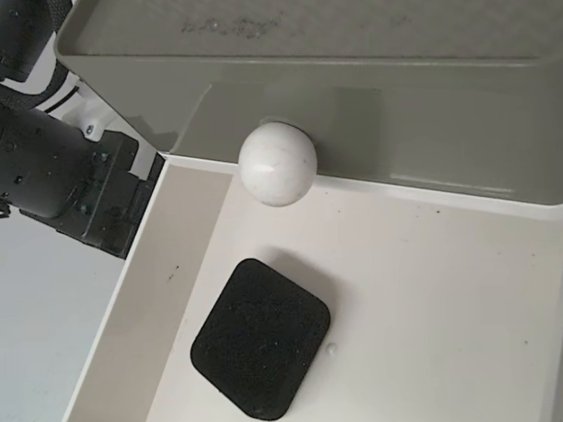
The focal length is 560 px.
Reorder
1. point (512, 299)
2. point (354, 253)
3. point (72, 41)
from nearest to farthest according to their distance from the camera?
point (72, 41) → point (512, 299) → point (354, 253)

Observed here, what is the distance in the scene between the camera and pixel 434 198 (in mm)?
213

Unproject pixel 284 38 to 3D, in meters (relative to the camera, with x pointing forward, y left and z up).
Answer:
(0.173, -0.001, 0.051)

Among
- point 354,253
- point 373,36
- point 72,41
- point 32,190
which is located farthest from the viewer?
point 32,190

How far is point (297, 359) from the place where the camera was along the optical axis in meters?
0.27

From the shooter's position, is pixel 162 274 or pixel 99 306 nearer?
pixel 162 274

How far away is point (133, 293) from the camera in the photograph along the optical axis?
288 mm

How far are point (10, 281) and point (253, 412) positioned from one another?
31.5 cm

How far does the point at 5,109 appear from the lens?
30.5 centimetres

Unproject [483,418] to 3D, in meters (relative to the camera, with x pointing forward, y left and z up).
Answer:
(0.237, -0.079, -0.075)

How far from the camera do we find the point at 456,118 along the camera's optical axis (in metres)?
0.16

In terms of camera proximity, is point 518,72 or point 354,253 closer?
point 518,72

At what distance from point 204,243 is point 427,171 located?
16.3 cm

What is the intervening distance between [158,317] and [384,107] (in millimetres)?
187

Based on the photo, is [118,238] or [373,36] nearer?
[373,36]

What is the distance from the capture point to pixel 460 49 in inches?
5.70

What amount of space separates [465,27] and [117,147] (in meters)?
0.25

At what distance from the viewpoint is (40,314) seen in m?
0.46

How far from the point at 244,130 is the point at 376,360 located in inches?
4.59

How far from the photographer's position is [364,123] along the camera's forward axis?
18.0 cm

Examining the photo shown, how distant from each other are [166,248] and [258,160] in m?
0.12

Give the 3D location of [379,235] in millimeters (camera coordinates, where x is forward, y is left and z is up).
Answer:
(281, -48, -10)

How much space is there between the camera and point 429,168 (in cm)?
19.2
